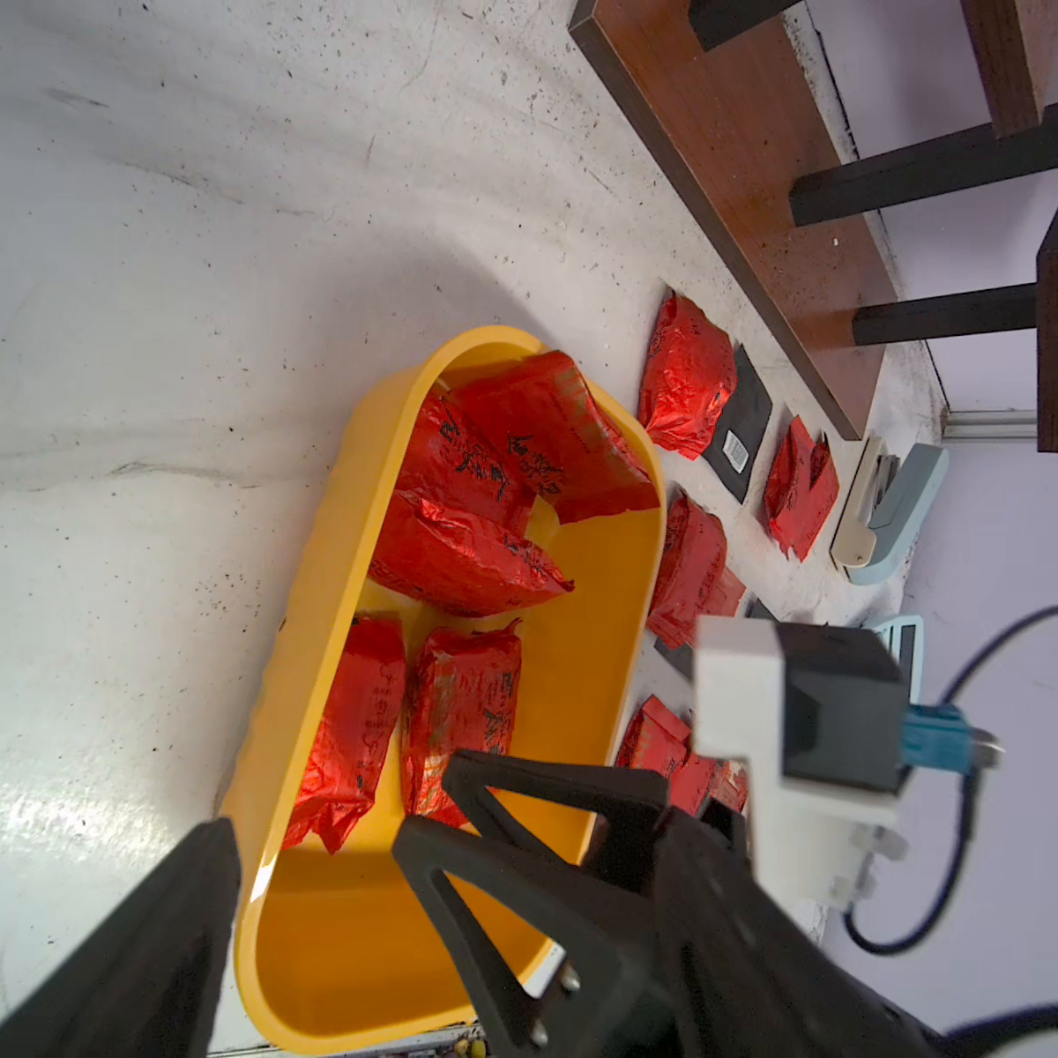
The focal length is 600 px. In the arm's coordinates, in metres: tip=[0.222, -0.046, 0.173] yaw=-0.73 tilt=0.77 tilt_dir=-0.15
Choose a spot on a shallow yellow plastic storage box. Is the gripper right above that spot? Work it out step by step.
Shallow yellow plastic storage box: at (343, 967)
Where the gripper would land: (181, 640)
Offset right in the image ~ 0.044 m
Offset up in the image ~ -0.121 m
Image right, in the arm's axes = (cos(yaw), sin(yaw)) = (cos(-0.73), sin(-0.73)) = (0.745, -0.667)
Image up, in the arm's axes = (-sin(yaw), cos(yaw)) = (0.667, 0.745)
Move = offset right * image right + offset up * image up = 0.044 * (0.745, -0.667) + (-0.121) * (0.667, 0.745) = (-0.048, -0.119) m
Target = tip + move = (0.222, -0.046) + (-0.048, -0.119) = (0.174, -0.165) m
Distance to move = sqrt((-0.048)**2 + (-0.119)**2) = 0.128 m
Lined up (within 0.02 m)? 0.128 >= 0.02, so no
